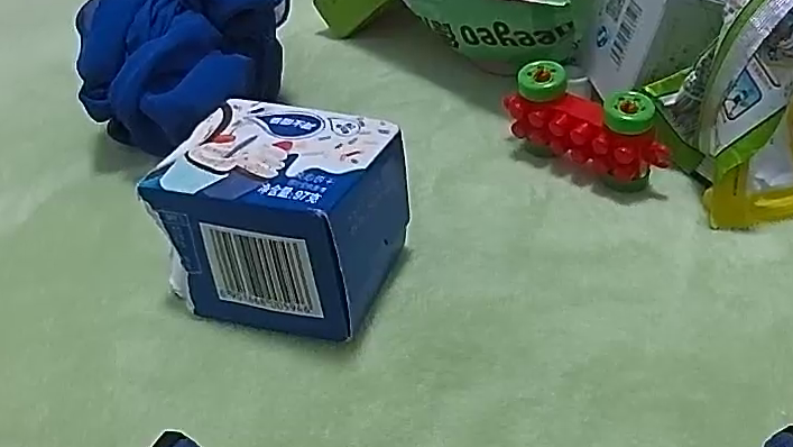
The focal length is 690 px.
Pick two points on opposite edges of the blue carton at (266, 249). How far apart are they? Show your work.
Actual size ≈ 7.3 cm
Opposite edges: (254, 329), (289, 106)
Size in the image = √((289 - 254)² + (329 - 106)²) = 226 px
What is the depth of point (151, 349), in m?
0.206
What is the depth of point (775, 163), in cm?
24.3
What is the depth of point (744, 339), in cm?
20.6
